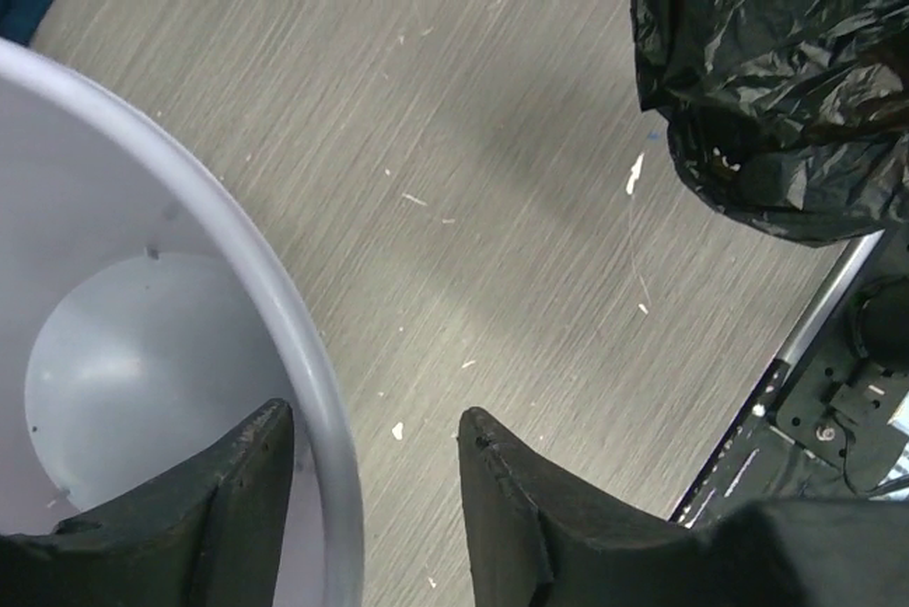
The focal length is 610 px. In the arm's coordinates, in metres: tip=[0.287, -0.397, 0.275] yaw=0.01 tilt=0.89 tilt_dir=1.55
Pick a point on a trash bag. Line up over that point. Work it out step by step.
Trash bag: at (810, 91)
Going straight down, the gripper lands at: (365, 374)
Gap right in the picture ~ 0.127 m
Gap up in the picture ~ 0.090 m
Picture right, in the arm's axes = (cos(yaw), sin(yaw)) = (cos(0.01), sin(0.01)) = (1.000, 0.010)
Picture up, in the arm's axes = (-sin(yaw), cos(yaw)) = (-0.010, 1.000)
Move = gap right * picture right + gap up * picture up = 0.127 * (1.000, 0.010) + 0.090 * (-0.010, 1.000) = (0.126, 0.091) m
Goal = tip + move = (0.287, -0.397) + (0.126, 0.091) = (0.413, -0.306) m
Length of the move = sqrt(0.126**2 + 0.091**2) = 0.155 m
Lined up already (within 0.02 m)? 0.155 >= 0.02, so no
